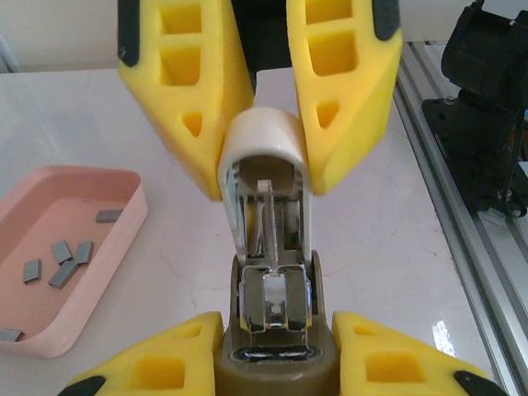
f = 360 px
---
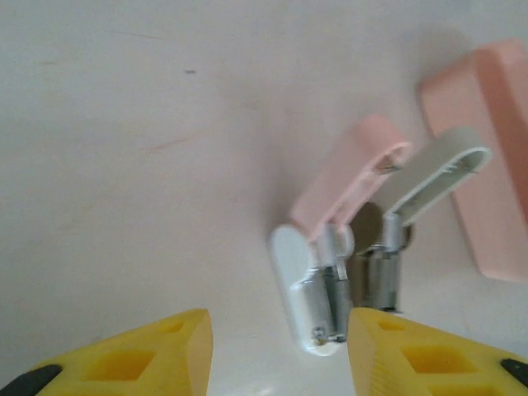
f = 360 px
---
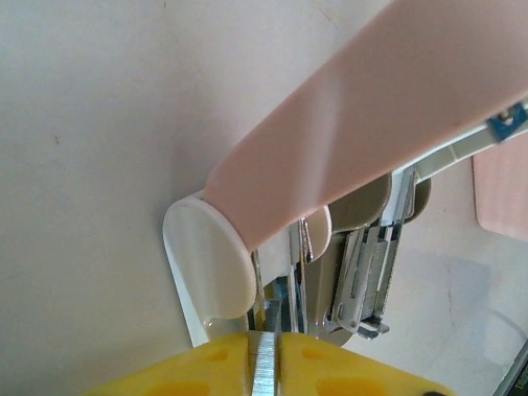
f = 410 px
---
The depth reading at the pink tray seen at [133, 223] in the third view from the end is 352 mm.
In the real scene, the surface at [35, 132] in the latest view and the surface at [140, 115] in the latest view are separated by 20 mm, point to point.
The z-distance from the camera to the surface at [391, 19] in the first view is 81 mm.
